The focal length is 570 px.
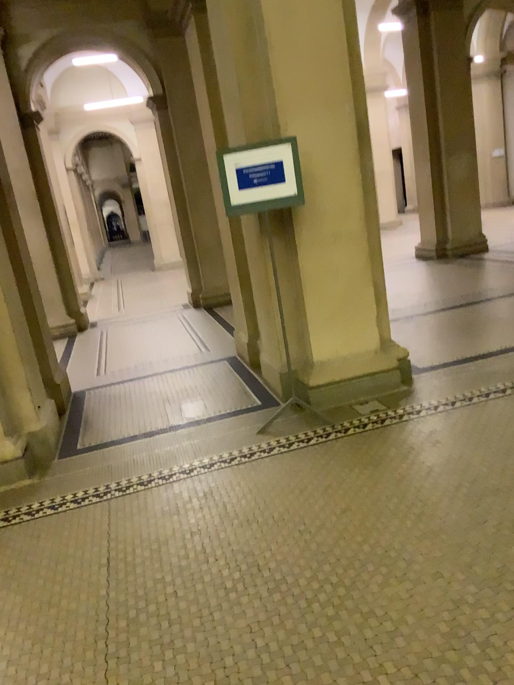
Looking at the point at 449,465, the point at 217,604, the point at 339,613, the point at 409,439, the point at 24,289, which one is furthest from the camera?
the point at 24,289

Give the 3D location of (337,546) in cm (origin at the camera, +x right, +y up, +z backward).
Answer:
(34, -89, -240)

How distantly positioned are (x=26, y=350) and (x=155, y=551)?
2014 mm

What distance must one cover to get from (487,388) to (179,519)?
2.22 m

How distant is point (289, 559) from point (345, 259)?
2.20 m

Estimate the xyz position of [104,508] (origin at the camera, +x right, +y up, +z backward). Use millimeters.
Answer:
(-812, -931, -3045)

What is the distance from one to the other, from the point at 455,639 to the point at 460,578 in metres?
0.31

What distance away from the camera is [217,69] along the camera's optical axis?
3998 millimetres

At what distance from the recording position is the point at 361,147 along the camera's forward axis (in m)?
3.89

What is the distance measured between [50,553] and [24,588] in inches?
9.4

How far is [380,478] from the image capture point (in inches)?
114

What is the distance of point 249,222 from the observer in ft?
12.7

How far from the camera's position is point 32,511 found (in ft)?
10.3

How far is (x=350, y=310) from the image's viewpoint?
4.04m

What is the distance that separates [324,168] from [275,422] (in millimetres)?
1726

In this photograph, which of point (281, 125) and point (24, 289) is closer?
point (281, 125)

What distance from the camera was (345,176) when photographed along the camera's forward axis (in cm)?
381

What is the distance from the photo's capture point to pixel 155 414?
14.1 feet

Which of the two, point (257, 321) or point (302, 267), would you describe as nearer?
point (302, 267)

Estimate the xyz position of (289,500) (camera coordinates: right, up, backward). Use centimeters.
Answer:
(17, -82, -283)

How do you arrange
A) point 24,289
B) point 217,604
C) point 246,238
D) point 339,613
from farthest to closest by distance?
1. point 24,289
2. point 246,238
3. point 217,604
4. point 339,613

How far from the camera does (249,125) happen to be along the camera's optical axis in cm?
394

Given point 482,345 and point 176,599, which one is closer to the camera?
point 176,599
